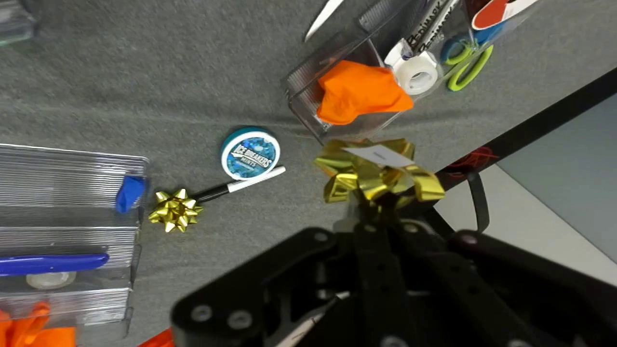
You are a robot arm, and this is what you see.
Please estimate how far the spot at 532,237 lies from the tabletop at 73,106.
A) 209.0 centimetres
B) 133.9 centimetres

A

How far would I have to move to get from the spot at 61,77 to the spot at 51,271 in a straight line?
A) 23.8 centimetres
B) 11.7 centimetres

A

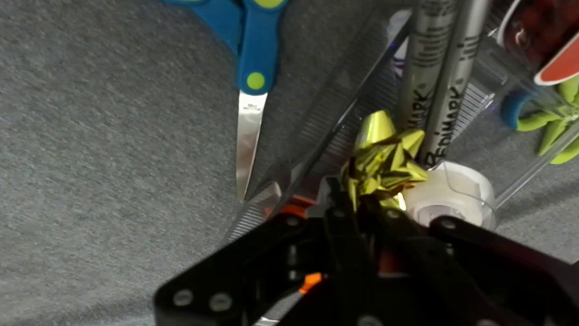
Please estimate how far the spot at 106,127 lies from the shiny yellow gift bow at 384,158.
A) 26.7 centimetres
B) 9.7 centimetres
C) 16.1 centimetres
D) 5.9 centimetres

C

How far would I have to move to get from the spot at 96,62 to the spot at 303,46 in a straight line?
A) 2.3 centimetres
B) 11.3 centimetres
C) 6.6 centimetres
D) 3.9 centimetres

B

